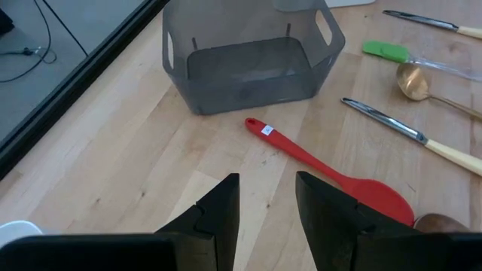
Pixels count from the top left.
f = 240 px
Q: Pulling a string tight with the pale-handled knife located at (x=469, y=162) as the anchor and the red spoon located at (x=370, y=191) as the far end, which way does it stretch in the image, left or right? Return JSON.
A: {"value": "left"}
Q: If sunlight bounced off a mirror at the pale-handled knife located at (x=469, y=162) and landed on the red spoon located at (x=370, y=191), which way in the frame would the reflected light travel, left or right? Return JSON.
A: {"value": "left"}
